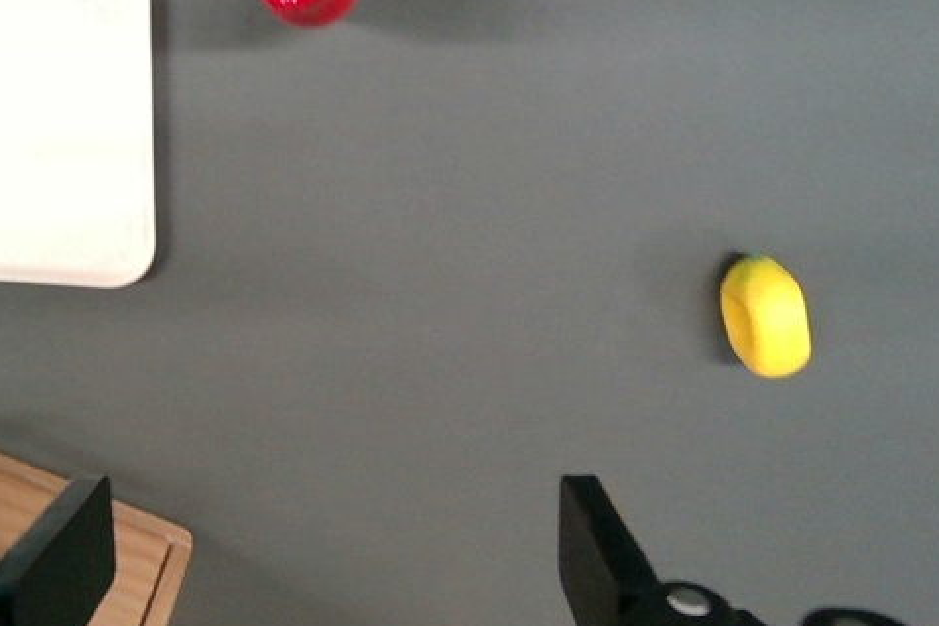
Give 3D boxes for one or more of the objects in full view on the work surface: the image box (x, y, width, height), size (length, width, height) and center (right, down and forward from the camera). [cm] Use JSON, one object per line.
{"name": "yellow toy lemon", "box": [720, 256, 91, 122], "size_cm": [7.7, 4.4, 4.8], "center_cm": [19.0, -0.3, 53.4]}

